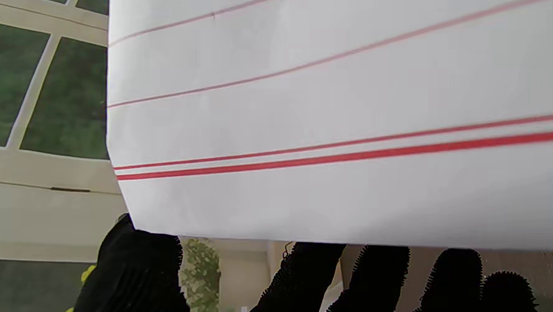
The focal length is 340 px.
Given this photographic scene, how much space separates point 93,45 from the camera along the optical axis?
53.5 cm

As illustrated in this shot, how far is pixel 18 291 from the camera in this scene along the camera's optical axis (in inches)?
13.43

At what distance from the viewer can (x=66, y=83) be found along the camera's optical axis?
48.7 centimetres

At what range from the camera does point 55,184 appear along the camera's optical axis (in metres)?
0.41

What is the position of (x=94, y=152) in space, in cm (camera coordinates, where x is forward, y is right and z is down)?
(44.7, -22.9, -0.3)

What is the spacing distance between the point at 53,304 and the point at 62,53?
345 mm

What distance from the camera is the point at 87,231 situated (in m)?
0.39

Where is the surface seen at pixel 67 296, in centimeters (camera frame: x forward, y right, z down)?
(35.3, -21.6, 14.6)

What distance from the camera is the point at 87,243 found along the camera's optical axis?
0.39 m

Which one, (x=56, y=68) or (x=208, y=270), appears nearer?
(x=208, y=270)

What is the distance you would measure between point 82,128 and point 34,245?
15.7cm

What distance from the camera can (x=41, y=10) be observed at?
21.32 inches

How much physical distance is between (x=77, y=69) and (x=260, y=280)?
387 millimetres

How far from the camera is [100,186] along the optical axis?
1.398 feet

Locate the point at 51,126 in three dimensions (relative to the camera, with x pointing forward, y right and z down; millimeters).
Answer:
(447, -279, -35)

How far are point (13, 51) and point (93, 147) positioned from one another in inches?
7.09

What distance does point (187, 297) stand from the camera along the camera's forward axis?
0.39 m

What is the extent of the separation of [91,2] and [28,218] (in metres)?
0.37
